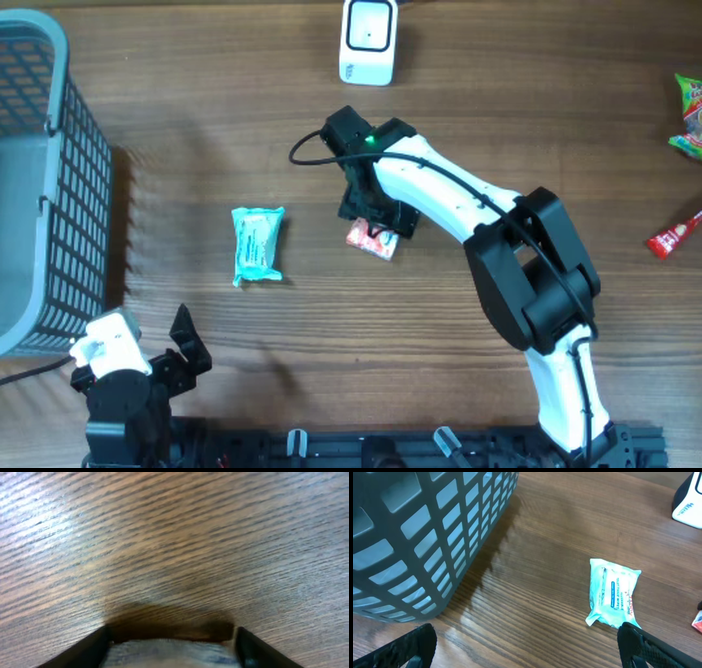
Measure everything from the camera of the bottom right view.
In gripper-forward terms, how far away is the teal pack at x=613, y=593 from the tips, in centimeters?
Answer:
14.6 cm
From the wrist camera view, is the teal pack at x=613, y=593 on the gripper's left side?
Answer:
no
